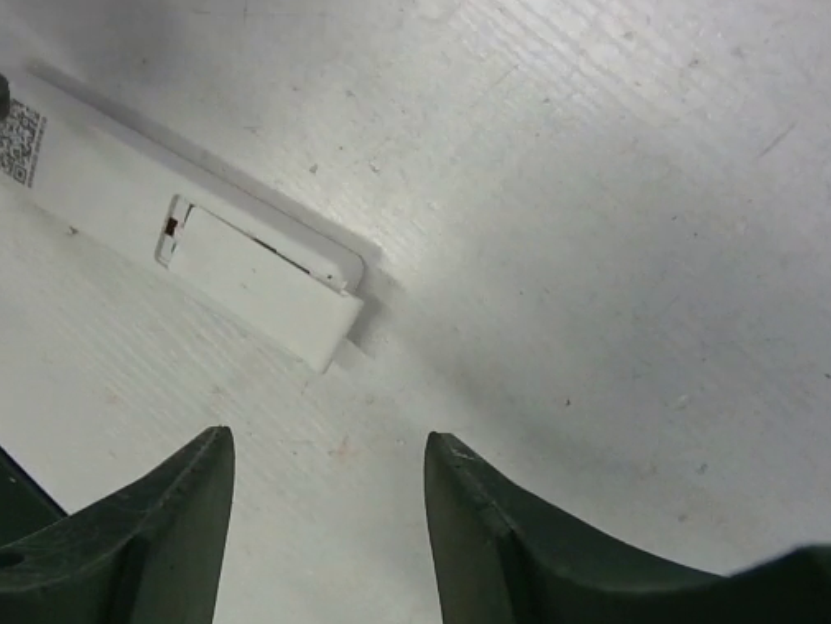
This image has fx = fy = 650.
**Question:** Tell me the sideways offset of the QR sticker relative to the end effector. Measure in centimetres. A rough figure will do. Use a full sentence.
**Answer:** Seen from the wrist camera, the QR sticker is offset from the fingertips by 11cm to the left.

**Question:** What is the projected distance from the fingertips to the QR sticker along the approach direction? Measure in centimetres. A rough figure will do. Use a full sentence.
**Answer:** The approach depth from the fingertips to the QR sticker is about 12cm.

